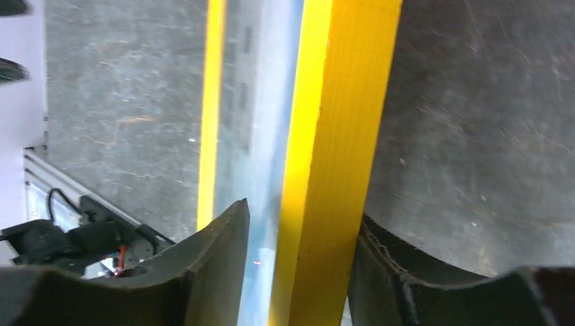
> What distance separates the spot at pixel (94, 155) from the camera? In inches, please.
Roughly 22.6 in.
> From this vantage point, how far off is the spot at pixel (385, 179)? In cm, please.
The depth is 32.0 cm.
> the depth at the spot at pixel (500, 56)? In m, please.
It's about 0.257 m away.
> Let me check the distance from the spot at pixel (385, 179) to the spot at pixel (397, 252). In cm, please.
It comes to 24.3 cm.
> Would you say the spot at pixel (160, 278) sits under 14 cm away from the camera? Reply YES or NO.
YES
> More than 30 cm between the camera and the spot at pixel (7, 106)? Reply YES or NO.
YES
